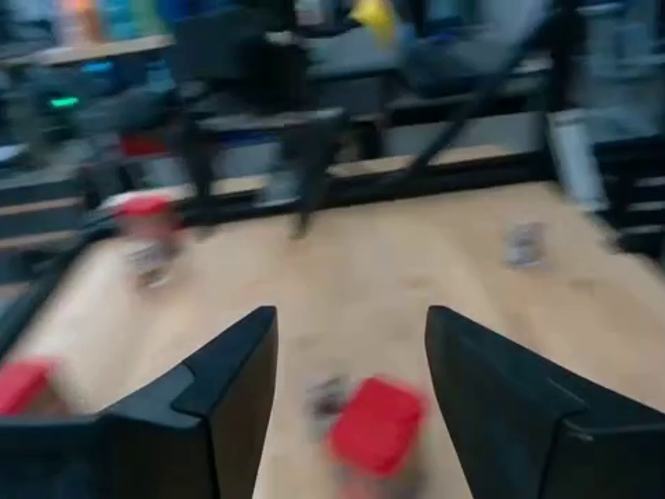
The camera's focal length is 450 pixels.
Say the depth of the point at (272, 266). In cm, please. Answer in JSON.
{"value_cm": 58.0}
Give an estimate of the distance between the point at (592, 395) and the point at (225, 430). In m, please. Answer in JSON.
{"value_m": 0.053}
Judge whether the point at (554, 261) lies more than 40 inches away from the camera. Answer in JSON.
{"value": false}
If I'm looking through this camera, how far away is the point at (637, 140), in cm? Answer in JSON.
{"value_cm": 72.9}
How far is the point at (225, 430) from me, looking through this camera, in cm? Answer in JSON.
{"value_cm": 6.2}
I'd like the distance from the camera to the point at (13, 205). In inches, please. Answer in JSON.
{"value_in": 122.8}
